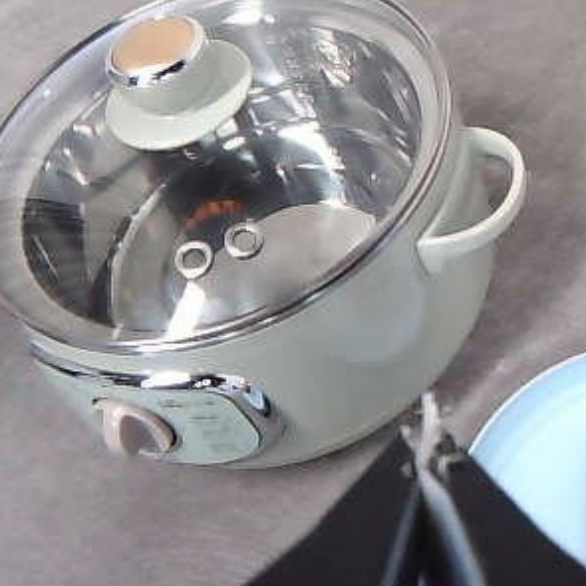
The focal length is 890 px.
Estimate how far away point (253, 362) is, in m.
0.376
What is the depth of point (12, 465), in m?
0.511
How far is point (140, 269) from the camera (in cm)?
51.1
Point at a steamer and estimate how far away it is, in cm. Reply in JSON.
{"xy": [370, 340], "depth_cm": 39.9}
